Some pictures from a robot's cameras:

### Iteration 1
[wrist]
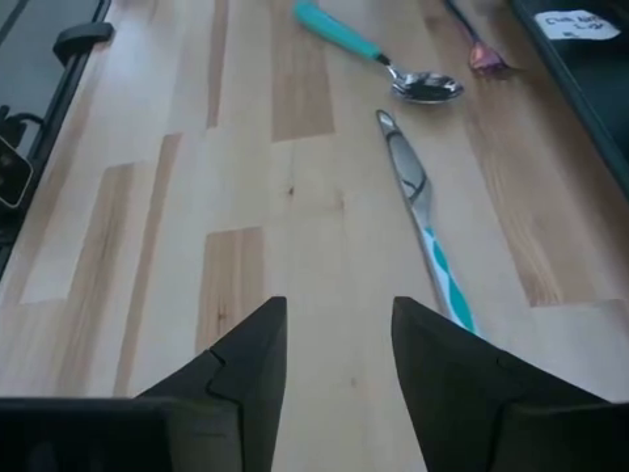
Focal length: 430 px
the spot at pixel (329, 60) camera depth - 0.351 m
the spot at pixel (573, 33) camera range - 0.304 m

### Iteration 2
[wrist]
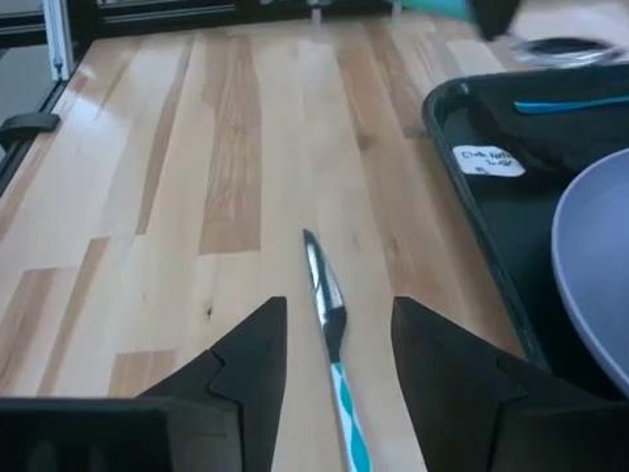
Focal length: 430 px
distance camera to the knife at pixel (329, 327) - 0.261 m
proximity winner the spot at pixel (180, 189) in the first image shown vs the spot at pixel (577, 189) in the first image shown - The spot at pixel (577, 189) in the first image shown
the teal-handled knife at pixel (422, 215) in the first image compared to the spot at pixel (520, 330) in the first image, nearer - The spot at pixel (520, 330) in the first image
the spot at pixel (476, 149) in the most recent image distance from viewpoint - 0.345 m
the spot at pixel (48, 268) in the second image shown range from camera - 0.302 m
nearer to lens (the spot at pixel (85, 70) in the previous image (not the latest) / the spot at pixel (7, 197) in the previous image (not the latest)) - The spot at pixel (7, 197) in the previous image (not the latest)
